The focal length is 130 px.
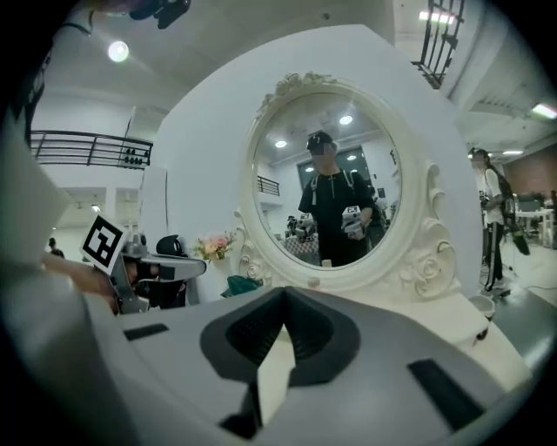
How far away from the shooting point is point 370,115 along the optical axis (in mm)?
272

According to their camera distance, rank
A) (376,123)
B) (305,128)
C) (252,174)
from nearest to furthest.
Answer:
(376,123), (305,128), (252,174)

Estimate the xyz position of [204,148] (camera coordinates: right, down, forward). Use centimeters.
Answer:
(-45.5, -43.6, 66.2)

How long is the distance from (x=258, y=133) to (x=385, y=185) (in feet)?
1.514

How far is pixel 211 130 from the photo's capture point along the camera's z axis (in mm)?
630

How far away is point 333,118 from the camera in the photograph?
339 millimetres

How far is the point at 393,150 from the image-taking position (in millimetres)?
254

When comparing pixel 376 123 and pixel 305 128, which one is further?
pixel 305 128

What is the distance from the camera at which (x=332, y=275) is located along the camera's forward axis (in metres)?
0.319

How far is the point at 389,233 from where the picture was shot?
26.4cm

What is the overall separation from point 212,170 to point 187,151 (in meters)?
0.525

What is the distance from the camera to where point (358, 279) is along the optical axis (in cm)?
27.5

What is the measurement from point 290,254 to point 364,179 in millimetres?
312

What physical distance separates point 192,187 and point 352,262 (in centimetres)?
92.8

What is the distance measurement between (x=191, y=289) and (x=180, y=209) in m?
0.659

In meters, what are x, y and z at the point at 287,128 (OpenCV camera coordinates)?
(0.023, -0.335, 0.415)

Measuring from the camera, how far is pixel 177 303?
28.59 inches

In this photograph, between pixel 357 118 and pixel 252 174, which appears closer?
pixel 357 118

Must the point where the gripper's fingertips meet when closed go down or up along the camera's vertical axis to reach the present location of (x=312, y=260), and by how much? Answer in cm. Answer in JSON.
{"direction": "down", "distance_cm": 6.4}

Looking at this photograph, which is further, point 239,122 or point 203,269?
point 239,122

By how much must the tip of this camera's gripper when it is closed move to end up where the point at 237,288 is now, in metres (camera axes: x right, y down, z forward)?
(-0.140, 0.171, 0.292)

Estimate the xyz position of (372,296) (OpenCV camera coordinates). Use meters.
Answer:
(0.230, 0.188, 0.264)

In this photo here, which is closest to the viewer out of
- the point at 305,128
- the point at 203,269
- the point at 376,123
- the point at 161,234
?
the point at 203,269

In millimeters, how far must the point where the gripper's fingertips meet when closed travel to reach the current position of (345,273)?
271

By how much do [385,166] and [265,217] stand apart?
0.402 meters

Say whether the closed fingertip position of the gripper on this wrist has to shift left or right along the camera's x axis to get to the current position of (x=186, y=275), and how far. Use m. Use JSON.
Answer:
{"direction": "left", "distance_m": 0.141}

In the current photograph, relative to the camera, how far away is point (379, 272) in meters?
0.252
